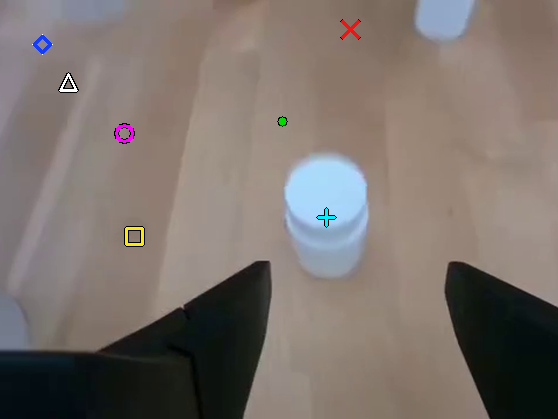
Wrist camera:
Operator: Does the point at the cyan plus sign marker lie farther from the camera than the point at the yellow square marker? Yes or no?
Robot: no
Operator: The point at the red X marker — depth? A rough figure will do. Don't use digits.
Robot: thirty-one centimetres
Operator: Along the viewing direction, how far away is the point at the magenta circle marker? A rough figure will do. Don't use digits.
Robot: twenty-nine centimetres
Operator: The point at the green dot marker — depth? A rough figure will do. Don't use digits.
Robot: twenty-eight centimetres
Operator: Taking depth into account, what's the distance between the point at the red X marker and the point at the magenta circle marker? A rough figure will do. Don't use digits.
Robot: twenty centimetres
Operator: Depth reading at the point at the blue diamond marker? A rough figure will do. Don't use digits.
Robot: thirty-four centimetres
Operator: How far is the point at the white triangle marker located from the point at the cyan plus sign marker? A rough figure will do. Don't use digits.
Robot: twenty-six centimetres
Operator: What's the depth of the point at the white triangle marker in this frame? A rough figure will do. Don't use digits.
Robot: thirty-two centimetres
